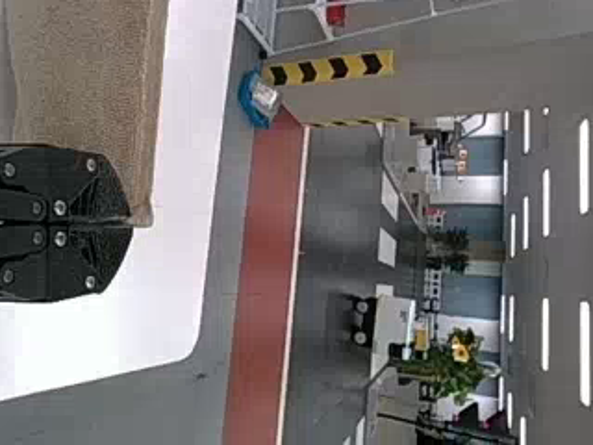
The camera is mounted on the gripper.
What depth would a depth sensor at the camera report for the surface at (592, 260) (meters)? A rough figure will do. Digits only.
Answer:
5.3
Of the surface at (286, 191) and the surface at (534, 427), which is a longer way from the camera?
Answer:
surface at (534, 427)
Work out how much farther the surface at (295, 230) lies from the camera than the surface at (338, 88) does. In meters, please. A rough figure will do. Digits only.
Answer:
0.6
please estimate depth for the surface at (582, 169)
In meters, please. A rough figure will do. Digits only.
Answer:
5.7
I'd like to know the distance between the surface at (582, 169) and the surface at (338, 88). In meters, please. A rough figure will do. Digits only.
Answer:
4.8
